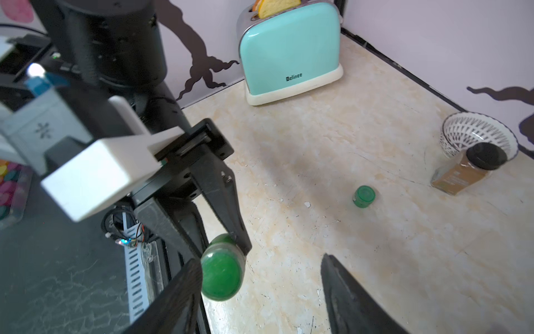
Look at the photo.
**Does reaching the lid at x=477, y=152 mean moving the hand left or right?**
right

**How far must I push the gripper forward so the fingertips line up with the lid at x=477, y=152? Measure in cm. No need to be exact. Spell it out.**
twenty-two centimetres

